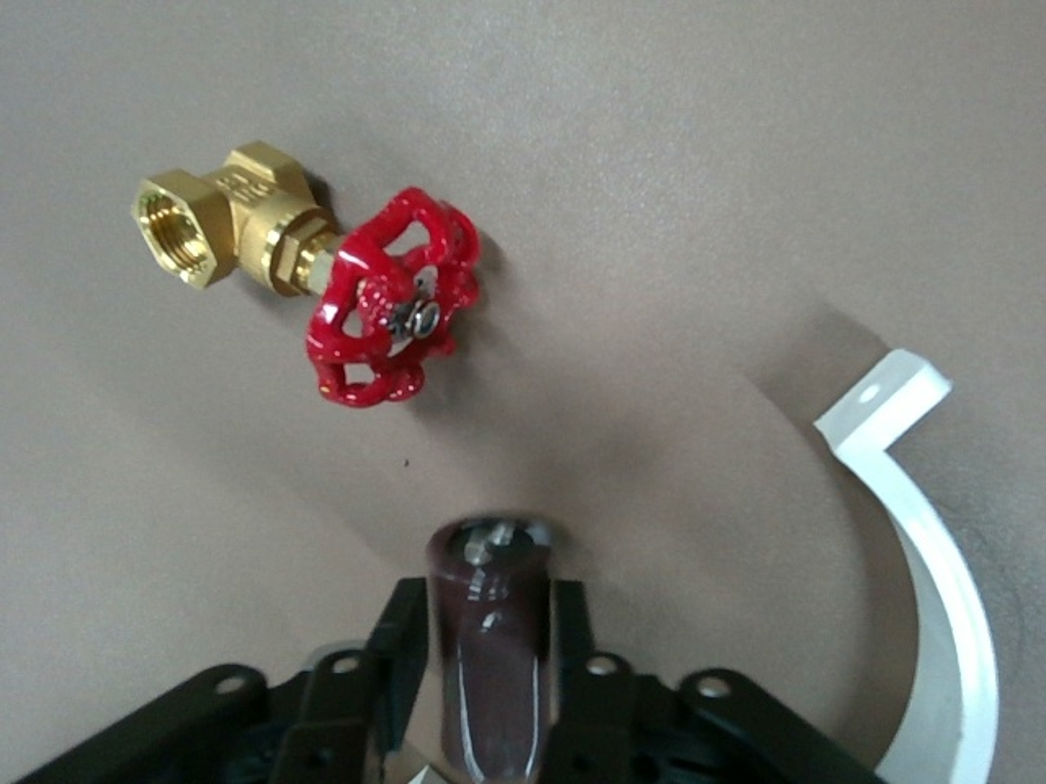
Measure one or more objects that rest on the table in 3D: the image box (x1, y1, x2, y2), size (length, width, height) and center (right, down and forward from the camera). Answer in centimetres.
- brass valve with red handle: [132, 142, 479, 408]; [7.3, 4.6, 4.8]; [-4.9, -3.3, 14.8] cm

